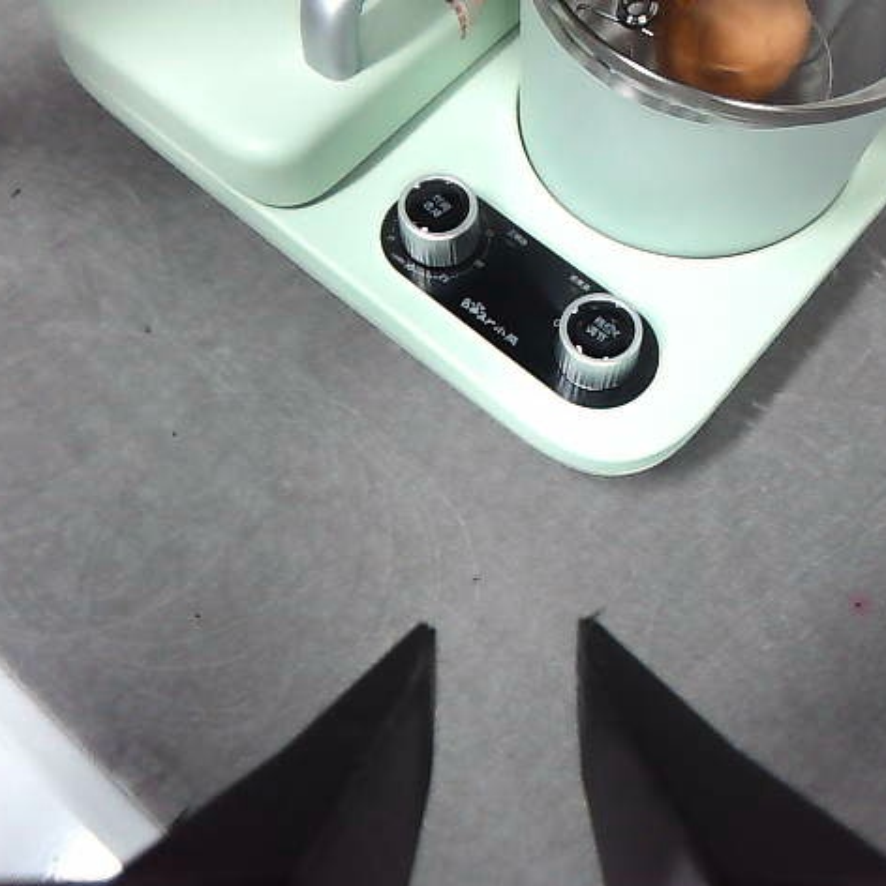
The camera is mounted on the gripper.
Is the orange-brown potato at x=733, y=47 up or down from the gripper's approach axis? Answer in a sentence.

Move up.

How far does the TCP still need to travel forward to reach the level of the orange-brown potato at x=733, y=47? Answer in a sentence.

That'd be 9 inches.

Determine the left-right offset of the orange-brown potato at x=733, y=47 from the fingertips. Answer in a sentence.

It's 3 inches to the right.

